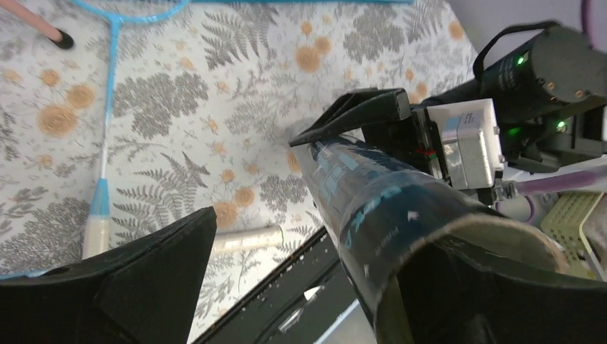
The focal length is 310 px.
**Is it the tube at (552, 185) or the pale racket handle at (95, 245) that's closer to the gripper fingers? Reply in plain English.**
Of the two candidates, the tube at (552, 185) and the pale racket handle at (95, 245), the one nearest the TCP is the tube.

